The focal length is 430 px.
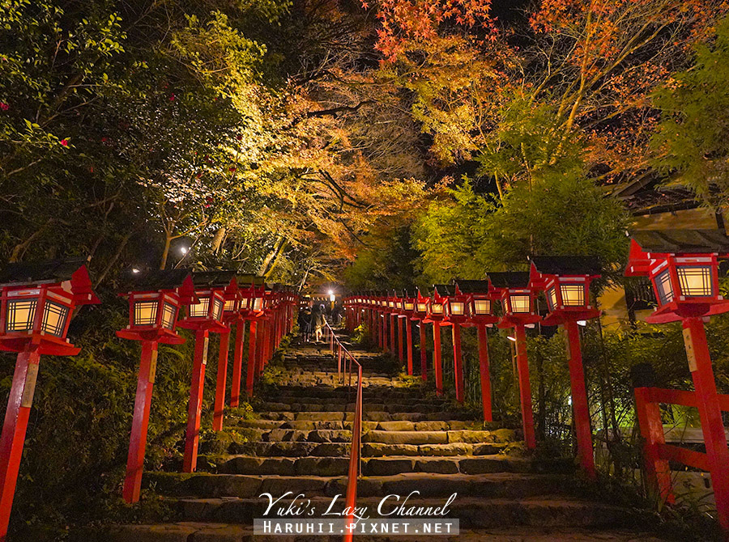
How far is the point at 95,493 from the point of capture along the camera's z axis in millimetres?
6188

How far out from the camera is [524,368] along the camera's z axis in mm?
8648

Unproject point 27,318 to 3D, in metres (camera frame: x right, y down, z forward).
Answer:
(-3.65, 0.51, 4.67)

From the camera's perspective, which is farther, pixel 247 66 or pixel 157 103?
pixel 247 66

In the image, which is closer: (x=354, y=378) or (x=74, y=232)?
(x=74, y=232)

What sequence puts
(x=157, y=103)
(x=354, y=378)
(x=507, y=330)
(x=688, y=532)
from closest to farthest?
(x=688, y=532) < (x=157, y=103) < (x=507, y=330) < (x=354, y=378)

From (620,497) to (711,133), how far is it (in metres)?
5.49

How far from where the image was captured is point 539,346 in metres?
9.48

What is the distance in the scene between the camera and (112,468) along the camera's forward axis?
650cm

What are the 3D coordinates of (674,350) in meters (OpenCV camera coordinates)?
(5.28, 1.36, 7.35)

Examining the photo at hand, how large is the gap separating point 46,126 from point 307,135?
21.2ft

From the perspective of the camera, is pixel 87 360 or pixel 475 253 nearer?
pixel 87 360

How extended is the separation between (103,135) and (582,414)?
947cm

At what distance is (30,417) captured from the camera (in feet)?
19.0

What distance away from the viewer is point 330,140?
1634 centimetres

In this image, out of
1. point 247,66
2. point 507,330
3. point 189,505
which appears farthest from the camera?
point 507,330

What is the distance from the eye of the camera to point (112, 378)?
6.89 m

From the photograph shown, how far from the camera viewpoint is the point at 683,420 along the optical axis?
9.84m

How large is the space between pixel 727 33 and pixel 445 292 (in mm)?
7522

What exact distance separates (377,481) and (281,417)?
3661 millimetres

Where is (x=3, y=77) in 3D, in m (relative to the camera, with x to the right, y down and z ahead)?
(-4.76, -2.56, 5.68)

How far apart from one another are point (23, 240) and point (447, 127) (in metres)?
12.9

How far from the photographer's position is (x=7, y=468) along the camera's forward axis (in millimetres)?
4523
